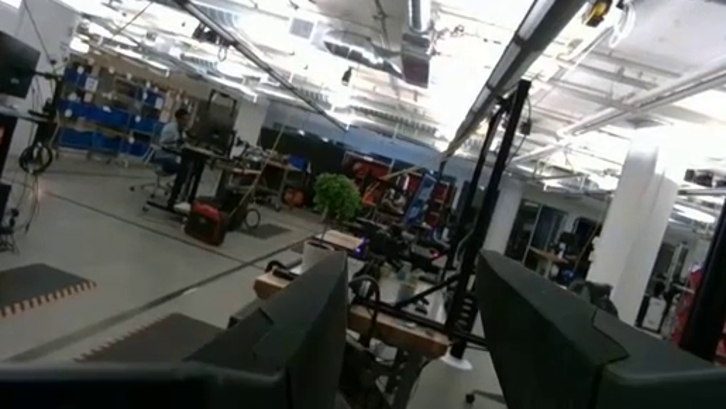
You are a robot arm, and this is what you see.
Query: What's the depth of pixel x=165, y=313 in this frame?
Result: 3.36 m
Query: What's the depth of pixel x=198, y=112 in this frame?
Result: 6.10 m
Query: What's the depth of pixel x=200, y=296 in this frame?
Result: 3.90 m
